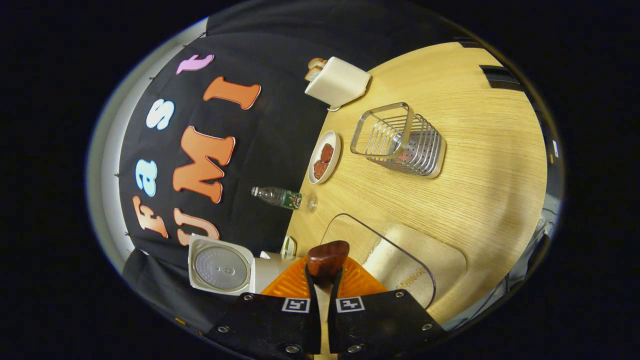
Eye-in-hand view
1. Does the dark wooden spoon at (327, 256) lie beyond 0.2 m of the camera?
[A] No
[B] Yes
[A] No
2. Determine the distance from point (265, 133) to the open cooker at (220, 268).
[A] 0.67 m
[B] 0.42 m
[C] 0.26 m
[A] 0.67 m
3. Quick one: the open cooker at (220, 268) nearer the lens than point (438, 132)?
[A] No
[B] Yes
[A] No
4. Depth check: which is nearer the camera, point (418, 86) or point (204, 123)?
[A] point (418, 86)
[B] point (204, 123)
[A] point (418, 86)
5. Point (265, 133) is how far from the camera?
[A] 2.11 m
[B] 1.22 m
[C] 0.70 m
[D] 3.67 m
[C] 0.70 m
6. What's the distance between point (424, 170) and point (438, 132)?
[A] 0.04 m
[B] 0.07 m
[B] 0.07 m
7. Q: distance between the dark wooden spoon at (327, 256) and point (204, 123)?
[A] 0.45 m
[B] 1.58 m
[C] 0.84 m
[C] 0.84 m
8. Which is nearer in depth, point (254, 217) or point (424, 170)?
[A] point (424, 170)
[B] point (254, 217)
[A] point (424, 170)
